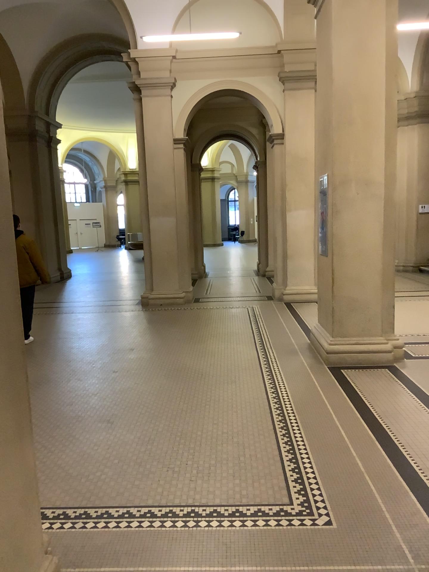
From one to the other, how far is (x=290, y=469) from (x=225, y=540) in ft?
2.57

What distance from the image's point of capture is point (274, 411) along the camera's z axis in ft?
13.0

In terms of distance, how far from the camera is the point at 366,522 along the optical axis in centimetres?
250

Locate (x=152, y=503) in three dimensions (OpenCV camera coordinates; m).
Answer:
(-0.36, 1.29, 2.74)

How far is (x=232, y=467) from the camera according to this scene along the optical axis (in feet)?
10.2

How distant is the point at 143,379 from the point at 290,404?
5.17 ft

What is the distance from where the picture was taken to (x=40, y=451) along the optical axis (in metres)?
3.40

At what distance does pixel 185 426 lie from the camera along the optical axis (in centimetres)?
375

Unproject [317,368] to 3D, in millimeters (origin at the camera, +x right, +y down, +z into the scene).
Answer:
(1080, 927, 4949)

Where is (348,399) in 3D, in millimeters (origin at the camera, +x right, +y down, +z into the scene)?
(1174, 1046, 4133)

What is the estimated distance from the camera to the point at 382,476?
2939 mm

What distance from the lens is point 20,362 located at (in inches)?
71.5

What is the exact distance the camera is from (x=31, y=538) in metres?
1.86

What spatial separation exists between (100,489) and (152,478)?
0.32 meters

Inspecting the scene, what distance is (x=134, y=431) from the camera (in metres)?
3.69

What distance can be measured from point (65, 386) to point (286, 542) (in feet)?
9.68
